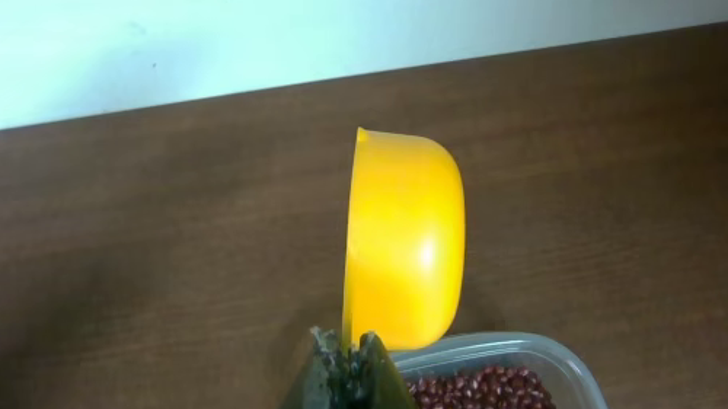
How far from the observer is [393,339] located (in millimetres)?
117

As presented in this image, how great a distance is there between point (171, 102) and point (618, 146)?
434 millimetres

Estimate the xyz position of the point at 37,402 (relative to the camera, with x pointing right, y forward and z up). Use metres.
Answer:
(-0.239, 0.344, -0.144)

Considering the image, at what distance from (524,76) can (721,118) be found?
0.601ft

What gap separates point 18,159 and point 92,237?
0.130 metres

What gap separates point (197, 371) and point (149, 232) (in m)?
0.130

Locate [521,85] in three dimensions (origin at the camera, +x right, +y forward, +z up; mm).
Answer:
(158, 470, 120)

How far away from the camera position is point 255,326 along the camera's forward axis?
366 mm

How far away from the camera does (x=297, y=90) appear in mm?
477

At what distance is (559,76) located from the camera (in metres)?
0.474

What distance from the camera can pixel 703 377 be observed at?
0.339 metres

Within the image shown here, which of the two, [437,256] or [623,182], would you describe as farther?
[623,182]

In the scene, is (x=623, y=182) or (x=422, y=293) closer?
(x=422, y=293)

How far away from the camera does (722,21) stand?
0.500 meters

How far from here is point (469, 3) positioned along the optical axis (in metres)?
0.425

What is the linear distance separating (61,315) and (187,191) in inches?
5.44

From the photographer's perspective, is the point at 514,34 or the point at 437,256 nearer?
the point at 437,256

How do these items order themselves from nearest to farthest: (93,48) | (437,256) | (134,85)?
(437,256), (93,48), (134,85)

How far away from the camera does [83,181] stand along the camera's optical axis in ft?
1.420

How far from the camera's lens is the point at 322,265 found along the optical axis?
15.26 inches

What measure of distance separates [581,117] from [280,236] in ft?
0.994

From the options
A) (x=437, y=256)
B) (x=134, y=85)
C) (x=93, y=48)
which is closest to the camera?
(x=437, y=256)

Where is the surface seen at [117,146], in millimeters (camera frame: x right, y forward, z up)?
(-240, 451, 57)
